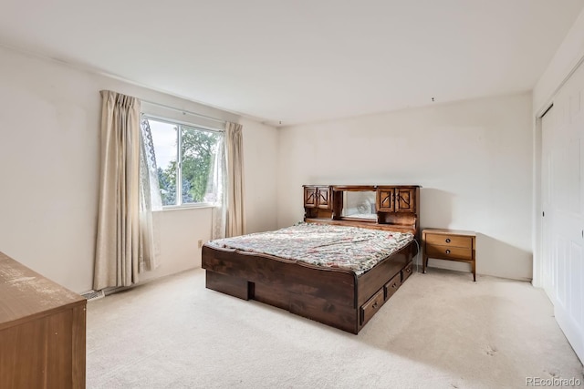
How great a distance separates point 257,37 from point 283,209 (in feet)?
11.9

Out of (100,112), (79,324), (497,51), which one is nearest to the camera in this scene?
(79,324)

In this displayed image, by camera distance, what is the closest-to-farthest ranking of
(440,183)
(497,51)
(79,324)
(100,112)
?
(79,324) < (497,51) < (100,112) < (440,183)

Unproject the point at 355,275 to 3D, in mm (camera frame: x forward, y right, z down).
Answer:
(2240, 496, 636)

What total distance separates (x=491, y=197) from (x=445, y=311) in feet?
6.12

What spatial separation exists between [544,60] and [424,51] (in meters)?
1.17

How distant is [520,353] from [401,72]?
101 inches

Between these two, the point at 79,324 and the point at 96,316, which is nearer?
the point at 79,324

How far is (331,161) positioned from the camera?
497 centimetres

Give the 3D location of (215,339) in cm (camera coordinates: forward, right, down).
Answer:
(218, -58, 110)

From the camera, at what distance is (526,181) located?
11.5ft

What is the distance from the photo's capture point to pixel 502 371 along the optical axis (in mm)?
1791

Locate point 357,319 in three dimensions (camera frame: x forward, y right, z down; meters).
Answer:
(2.23, 0.51, 0.97)

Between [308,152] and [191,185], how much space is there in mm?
2190

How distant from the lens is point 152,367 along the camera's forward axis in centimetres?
184

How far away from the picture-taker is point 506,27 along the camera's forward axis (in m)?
2.09

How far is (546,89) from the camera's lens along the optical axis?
110 inches

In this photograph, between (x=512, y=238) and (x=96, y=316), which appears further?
(x=512, y=238)

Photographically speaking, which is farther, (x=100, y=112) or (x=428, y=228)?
(x=428, y=228)

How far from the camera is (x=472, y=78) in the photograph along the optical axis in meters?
3.07

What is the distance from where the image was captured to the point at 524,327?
92.0 inches

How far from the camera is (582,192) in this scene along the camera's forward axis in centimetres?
193

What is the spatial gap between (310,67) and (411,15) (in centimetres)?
106
